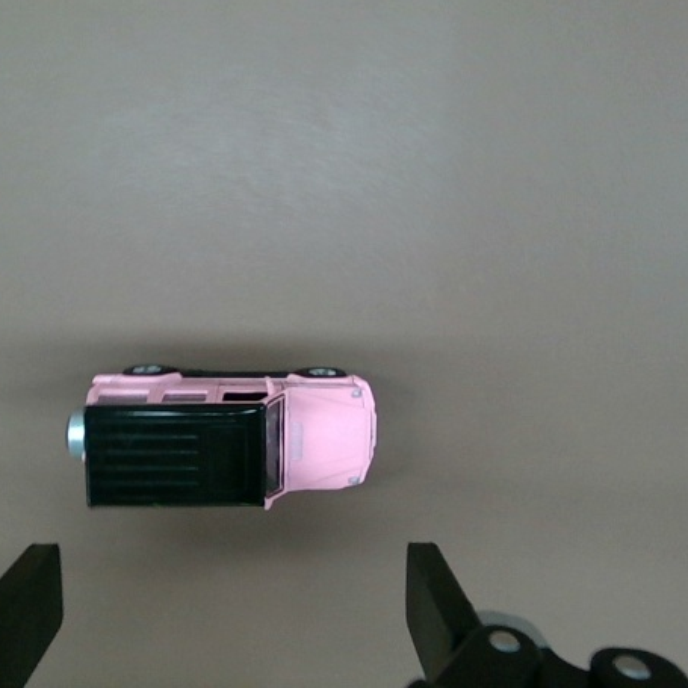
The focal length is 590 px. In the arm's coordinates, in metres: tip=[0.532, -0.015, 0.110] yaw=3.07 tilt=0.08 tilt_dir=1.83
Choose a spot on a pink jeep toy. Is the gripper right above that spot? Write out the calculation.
Pink jeep toy: pixel (165, 437)
Spot straight below the gripper: (241, 465)
Error right in the picture ≈ -0.029 m
Error up in the picture ≈ 0.012 m
Picture right, in the arm's axes = (cos(yaw), sin(yaw)) = (cos(3.07), sin(3.07)) = (-0.997, 0.072)
Picture up, in the arm's axes = (-sin(yaw), cos(yaw)) = (-0.072, -0.997)
Move = error right * picture right + error up * picture up = -0.029 * (-0.997, 0.072) + 0.012 * (-0.072, -0.997) = (0.028, -0.014) m
Target = tip + move = (0.532, -0.015) + (0.028, -0.014) = (0.560, -0.029) m
Distance to move = sqrt(0.028^2 + (-0.014)^2) = 0.031 m
Lined up (within 0.02 m)? 0.031 >= 0.02, so no
